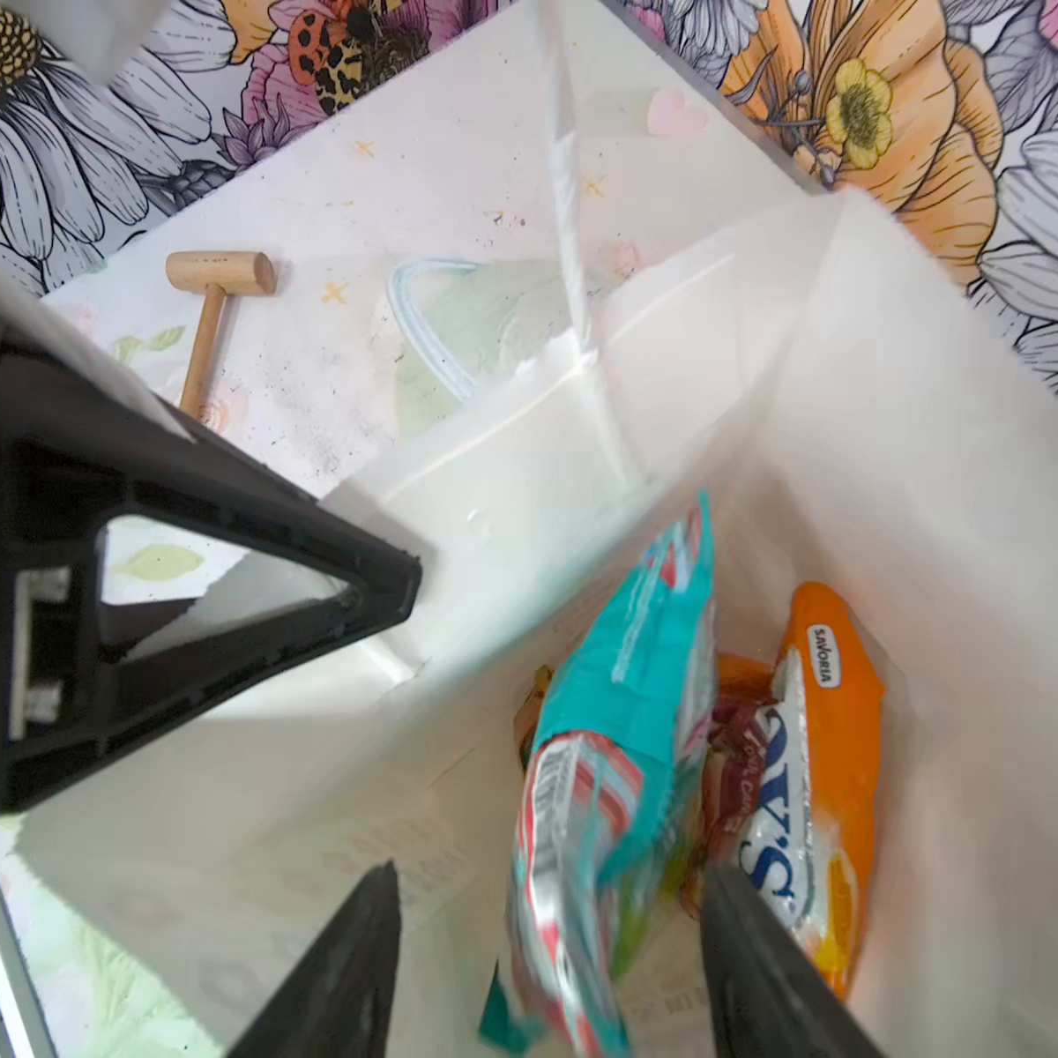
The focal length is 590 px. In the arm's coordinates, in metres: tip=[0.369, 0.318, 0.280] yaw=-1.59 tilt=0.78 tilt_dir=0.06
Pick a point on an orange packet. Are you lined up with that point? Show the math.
Orange packet: at (833, 733)
Where the gripper would land if lowered vertically: (552, 873)
Error right in the image ≈ 0.089 m
Error up in the image ≈ 0.027 m
Image right, in the arm's axes = (cos(yaw), sin(yaw)) = (cos(-1.59), sin(-1.59)) = (-0.019, -1.000)
Image up, in the arm's axes = (-sin(yaw), cos(yaw)) = (1.000, -0.019)
Move = error right × image right + error up × image up = 0.089 × (-0.019, -1.000) + 0.027 × (1.000, -0.019) = (0.025, -0.090) m
New position = tip + move = (0.369, 0.318) + (0.025, -0.090) = (0.394, 0.228) m
Distance to move = √(0.025² + (-0.090)²) = 0.093 m
Lined up (within 0.02 m)? 0.093 ≥ 0.02, so no
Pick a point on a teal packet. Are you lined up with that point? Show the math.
Teal packet: at (626, 697)
Where the gripper would land if lowered vertically: (552, 873)
Error right in the image ≈ 0.017 m
Error up in the image ≈ 0.033 m
Image right, in the arm's axes = (cos(yaw), sin(yaw)) = (cos(-1.59), sin(-1.59)) = (-0.019, -1.000)
Image up, in the arm's axes = (-sin(yaw), cos(yaw)) = (1.000, -0.019)
Move = error right × image right + error up × image up = 0.017 × (-0.019, -1.000) + 0.033 × (1.000, -0.019) = (0.033, -0.018) m
New position = tip + move = (0.369, 0.318) + (0.033, -0.018) = (0.402, 0.300) m
Distance to move = √(0.033² + (-0.018)²) = 0.038 m
Lined up (within 0.02 m)? 0.038 ≥ 0.02, so no
